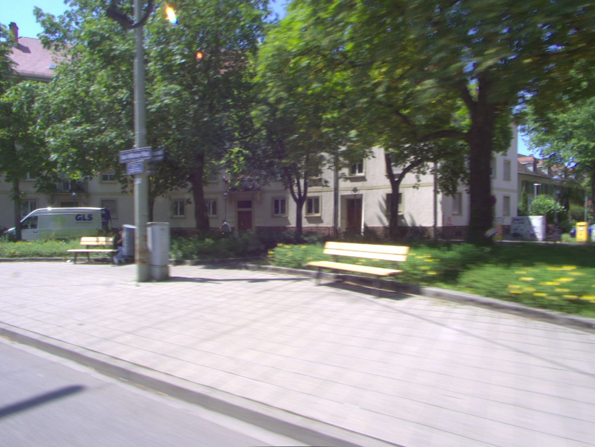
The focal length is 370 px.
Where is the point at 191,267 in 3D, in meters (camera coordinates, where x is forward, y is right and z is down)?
(10.76, -3.16, 1.25)

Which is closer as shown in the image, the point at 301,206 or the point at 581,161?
the point at 301,206

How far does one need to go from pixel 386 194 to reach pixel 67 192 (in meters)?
26.4

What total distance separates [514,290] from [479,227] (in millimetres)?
5711

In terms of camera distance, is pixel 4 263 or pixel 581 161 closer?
pixel 4 263

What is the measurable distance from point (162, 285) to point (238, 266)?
3.10 metres

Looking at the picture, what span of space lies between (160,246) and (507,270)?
23.6 feet

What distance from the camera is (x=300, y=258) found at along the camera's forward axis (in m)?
9.04

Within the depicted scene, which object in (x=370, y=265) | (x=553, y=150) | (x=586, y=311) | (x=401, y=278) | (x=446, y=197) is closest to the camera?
(x=586, y=311)

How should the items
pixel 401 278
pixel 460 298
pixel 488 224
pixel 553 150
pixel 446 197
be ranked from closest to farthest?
pixel 460 298 → pixel 401 278 → pixel 488 224 → pixel 446 197 → pixel 553 150

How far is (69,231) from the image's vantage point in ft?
70.3

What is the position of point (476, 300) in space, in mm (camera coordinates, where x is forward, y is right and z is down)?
(5629, 2751, 1135)

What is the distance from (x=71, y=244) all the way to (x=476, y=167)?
14342mm

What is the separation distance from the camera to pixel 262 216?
3205 cm

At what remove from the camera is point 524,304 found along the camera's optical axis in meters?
5.24

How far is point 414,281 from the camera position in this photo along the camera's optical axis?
22.4 ft

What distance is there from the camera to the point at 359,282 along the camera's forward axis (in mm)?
7486

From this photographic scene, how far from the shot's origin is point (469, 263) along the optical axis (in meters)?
7.63

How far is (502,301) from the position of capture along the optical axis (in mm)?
5462

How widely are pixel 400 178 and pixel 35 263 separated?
1984 cm

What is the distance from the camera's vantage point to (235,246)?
12.4 m

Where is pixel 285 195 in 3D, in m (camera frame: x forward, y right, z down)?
(31.51, -1.05, -2.30)

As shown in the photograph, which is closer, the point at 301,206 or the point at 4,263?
the point at 4,263
